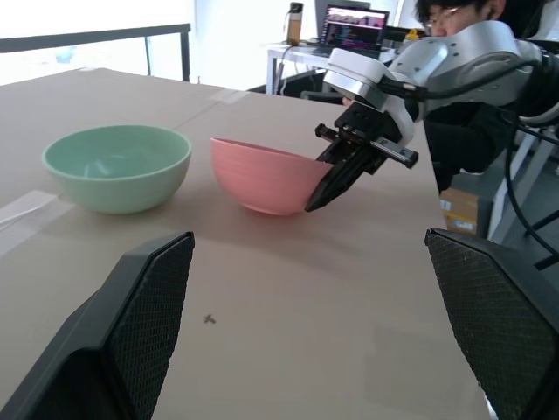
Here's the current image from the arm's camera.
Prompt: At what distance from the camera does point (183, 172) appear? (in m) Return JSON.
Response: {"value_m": 0.349}

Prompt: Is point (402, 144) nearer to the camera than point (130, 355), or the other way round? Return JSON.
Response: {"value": "point (130, 355)"}

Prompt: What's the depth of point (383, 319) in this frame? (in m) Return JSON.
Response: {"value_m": 0.266}

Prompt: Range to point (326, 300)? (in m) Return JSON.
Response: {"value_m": 0.279}

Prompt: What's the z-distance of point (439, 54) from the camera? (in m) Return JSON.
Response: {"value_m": 0.333}

